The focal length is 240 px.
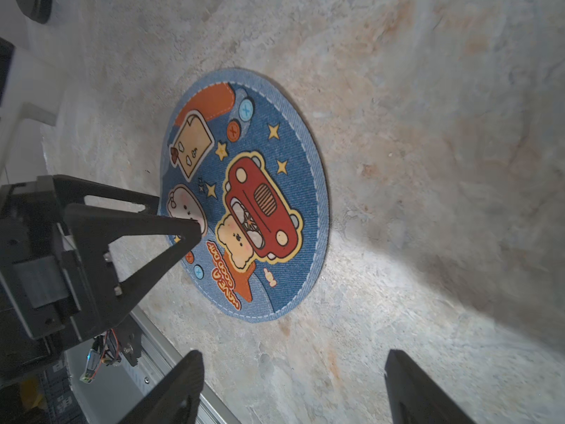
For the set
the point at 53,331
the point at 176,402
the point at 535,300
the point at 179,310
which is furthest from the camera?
the point at 179,310

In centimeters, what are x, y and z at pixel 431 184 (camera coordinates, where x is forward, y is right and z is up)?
(10.9, 7.1, 1.2)

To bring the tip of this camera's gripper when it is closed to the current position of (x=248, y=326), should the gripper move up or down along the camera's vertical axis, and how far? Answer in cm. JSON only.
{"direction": "down", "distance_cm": 4.0}

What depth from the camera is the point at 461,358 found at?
0.111m

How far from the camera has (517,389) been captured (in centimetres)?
10.0

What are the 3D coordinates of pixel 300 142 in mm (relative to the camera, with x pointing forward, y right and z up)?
(148, 11, 40)

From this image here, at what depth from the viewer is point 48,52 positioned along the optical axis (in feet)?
1.221

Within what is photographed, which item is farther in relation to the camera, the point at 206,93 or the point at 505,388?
the point at 206,93

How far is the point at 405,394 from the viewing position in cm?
7.3

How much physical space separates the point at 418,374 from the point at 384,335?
6.7 centimetres

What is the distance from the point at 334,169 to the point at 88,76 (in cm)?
34.0

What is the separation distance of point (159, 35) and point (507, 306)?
29.5 centimetres

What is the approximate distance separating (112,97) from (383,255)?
323mm

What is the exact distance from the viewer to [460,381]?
0.113 meters

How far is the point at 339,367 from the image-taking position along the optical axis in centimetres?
15.6

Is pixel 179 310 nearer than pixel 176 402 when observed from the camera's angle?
No

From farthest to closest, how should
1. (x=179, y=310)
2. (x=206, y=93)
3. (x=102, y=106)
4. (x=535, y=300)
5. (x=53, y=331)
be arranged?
(x=102, y=106)
(x=179, y=310)
(x=206, y=93)
(x=53, y=331)
(x=535, y=300)

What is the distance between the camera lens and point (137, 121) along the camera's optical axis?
0.848ft

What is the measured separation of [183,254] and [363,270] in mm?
141

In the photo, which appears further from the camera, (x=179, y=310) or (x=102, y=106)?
(x=102, y=106)

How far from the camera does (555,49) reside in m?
0.080

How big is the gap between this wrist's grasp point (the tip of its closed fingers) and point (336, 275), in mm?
63

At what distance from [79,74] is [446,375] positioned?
46.6cm

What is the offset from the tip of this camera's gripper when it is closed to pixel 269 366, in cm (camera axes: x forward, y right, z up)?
(10.6, -1.7, -6.9)

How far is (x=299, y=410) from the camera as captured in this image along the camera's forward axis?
0.612 feet

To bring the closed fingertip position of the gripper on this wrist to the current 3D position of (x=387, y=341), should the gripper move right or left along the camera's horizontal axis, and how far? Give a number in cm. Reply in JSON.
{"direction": "right", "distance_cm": 5.6}

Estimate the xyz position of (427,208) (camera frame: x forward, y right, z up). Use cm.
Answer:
(11.1, 7.1, 0.1)
